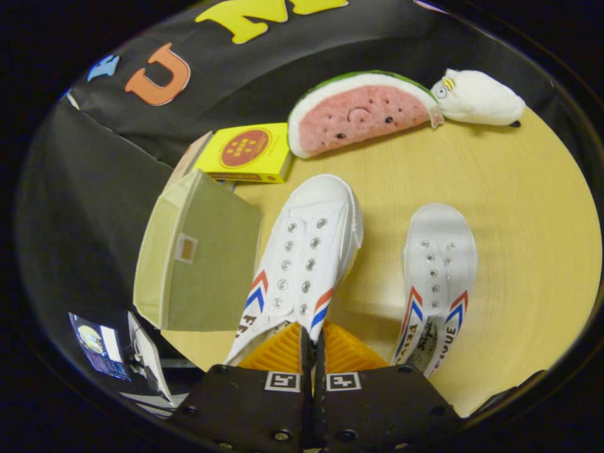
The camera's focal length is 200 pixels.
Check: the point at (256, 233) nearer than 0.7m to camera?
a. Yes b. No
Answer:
a
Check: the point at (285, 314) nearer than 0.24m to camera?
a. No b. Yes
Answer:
b
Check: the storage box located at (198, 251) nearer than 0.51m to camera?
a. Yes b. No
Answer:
a
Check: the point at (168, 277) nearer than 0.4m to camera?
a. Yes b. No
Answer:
a
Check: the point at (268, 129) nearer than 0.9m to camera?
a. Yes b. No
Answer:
a
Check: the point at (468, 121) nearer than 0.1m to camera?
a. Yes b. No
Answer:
b
